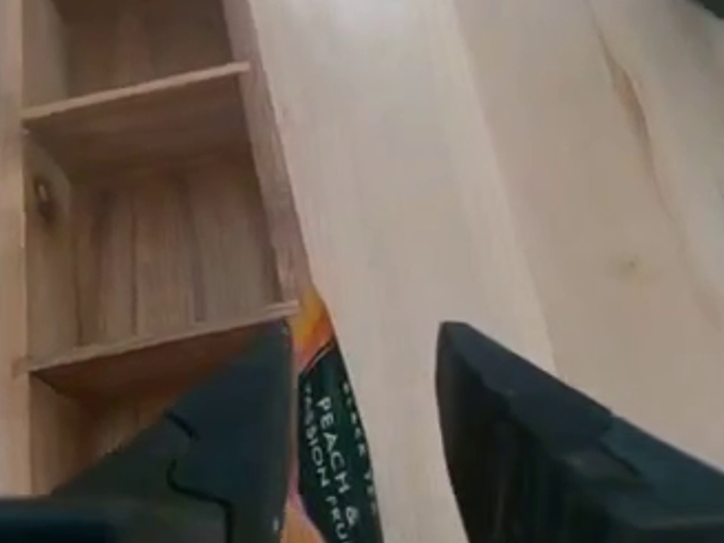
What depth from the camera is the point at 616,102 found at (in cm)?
25.4

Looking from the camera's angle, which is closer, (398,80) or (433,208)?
(433,208)

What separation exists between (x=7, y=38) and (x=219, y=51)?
0.074 m

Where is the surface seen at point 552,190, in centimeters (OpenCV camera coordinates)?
(6.2, -2.7, 24.0)

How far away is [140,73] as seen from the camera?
254mm

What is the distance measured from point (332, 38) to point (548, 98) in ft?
0.272

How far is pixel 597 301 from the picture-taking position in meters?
0.223

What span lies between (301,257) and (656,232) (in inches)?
4.80

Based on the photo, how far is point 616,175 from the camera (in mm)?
242

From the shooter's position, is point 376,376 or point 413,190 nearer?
point 376,376

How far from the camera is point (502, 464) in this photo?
0.084 m

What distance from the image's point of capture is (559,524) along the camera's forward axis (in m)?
0.072

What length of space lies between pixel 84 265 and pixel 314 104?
99 millimetres

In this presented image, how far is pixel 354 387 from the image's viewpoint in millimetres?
212

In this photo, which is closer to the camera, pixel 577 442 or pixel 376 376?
pixel 577 442

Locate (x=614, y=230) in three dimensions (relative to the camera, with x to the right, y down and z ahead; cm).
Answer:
(7.9, -1.3, 23.3)

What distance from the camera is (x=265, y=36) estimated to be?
271 mm

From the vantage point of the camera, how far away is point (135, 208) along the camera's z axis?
0.752 feet

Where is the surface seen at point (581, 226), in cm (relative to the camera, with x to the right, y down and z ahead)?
(6.9, -1.5, 23.4)

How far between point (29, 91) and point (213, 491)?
18.8 cm

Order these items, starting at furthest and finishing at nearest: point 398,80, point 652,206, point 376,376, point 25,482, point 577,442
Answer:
point 398,80
point 652,206
point 376,376
point 25,482
point 577,442

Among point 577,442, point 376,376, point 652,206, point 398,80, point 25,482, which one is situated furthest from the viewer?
point 398,80
